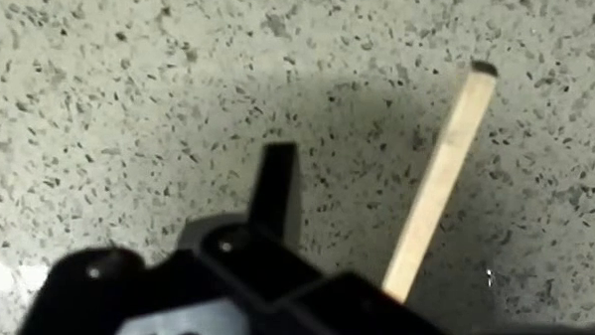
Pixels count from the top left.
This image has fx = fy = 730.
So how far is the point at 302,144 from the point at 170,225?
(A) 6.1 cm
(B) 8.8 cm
(A) 6.1 cm
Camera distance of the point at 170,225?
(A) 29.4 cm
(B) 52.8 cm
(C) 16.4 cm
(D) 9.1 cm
(A) 29.4 cm
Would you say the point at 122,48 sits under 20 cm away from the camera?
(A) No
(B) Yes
(A) No
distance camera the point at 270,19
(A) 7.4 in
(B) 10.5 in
(B) 10.5 in
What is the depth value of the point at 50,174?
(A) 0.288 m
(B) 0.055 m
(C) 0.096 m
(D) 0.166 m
(A) 0.288 m
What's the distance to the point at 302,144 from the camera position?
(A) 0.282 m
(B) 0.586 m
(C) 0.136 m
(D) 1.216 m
(A) 0.282 m
